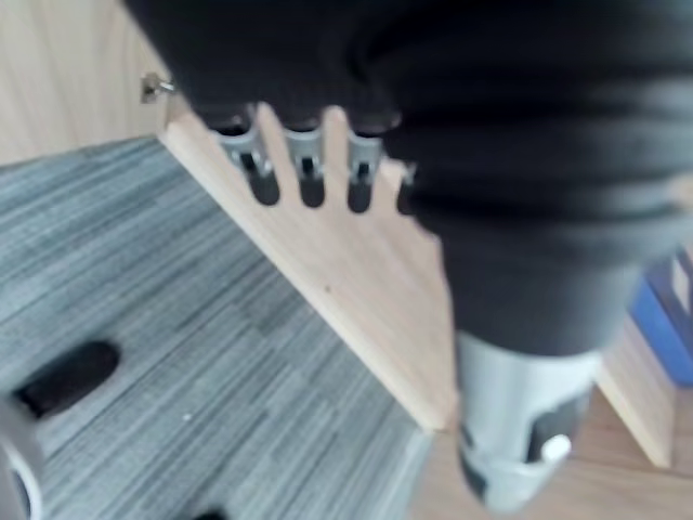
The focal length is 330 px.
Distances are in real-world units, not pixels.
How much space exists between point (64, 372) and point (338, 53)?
610mm

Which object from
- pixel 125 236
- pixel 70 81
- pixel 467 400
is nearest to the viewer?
pixel 467 400

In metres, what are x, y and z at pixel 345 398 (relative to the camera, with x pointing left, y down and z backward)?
(0.017, 0.273, -0.688)

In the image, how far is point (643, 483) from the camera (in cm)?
42.6

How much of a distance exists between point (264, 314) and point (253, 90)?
0.617 meters

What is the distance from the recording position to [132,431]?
49.4 cm

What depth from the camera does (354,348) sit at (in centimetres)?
71.4

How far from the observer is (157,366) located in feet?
1.747

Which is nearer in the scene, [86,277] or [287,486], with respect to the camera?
[86,277]

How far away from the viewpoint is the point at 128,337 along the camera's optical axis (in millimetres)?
522

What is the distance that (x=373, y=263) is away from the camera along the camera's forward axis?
2.362 ft

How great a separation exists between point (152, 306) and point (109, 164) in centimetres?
25.9

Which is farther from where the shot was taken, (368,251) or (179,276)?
(368,251)

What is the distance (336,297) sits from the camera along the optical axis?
654 millimetres

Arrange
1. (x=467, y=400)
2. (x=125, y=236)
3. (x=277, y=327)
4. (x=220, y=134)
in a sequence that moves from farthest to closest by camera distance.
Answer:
1. (x=277, y=327)
2. (x=125, y=236)
3. (x=220, y=134)
4. (x=467, y=400)

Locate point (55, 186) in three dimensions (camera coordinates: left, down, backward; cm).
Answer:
(47.5, -12.9, -52.1)

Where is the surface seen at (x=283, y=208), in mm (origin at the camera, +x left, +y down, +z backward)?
(139, -117, -642)

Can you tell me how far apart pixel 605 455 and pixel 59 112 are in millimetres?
879

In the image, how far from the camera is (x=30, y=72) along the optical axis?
0.334 m

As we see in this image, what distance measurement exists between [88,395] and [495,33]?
0.637 m

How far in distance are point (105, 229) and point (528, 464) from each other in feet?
2.154

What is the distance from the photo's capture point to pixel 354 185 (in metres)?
0.161

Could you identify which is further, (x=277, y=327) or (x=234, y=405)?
(x=277, y=327)
